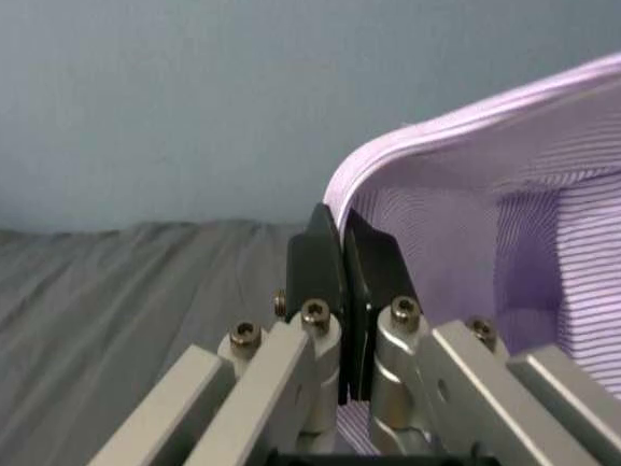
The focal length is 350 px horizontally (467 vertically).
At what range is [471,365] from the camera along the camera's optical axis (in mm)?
71

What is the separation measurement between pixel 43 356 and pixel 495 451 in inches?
19.15

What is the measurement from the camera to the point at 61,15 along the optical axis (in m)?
0.47

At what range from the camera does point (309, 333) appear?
0.09m

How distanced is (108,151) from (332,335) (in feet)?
1.96

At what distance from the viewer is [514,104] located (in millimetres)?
106

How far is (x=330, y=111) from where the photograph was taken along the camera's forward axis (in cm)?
46.4

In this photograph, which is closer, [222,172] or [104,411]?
[104,411]

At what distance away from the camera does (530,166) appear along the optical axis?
0.431 ft

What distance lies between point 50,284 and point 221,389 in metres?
0.57

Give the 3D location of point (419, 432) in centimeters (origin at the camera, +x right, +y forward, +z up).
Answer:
(2.9, 9.4, -3.9)

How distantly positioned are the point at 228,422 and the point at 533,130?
114 millimetres

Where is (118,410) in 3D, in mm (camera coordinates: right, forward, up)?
(-186, 333, -128)

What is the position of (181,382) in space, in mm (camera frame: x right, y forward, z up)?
(-27, 71, -23)

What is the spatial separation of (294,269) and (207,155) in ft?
1.51

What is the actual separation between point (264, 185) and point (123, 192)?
0.26 m

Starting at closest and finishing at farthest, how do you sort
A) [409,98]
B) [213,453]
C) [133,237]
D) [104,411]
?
1. [213,453]
2. [104,411]
3. [409,98]
4. [133,237]

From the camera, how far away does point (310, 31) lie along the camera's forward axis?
0.42 meters

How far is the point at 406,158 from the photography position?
0.12 metres

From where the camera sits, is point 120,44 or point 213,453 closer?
point 213,453

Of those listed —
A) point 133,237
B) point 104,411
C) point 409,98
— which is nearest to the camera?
point 104,411

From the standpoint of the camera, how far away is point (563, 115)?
0.365 feet

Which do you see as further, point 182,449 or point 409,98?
point 409,98
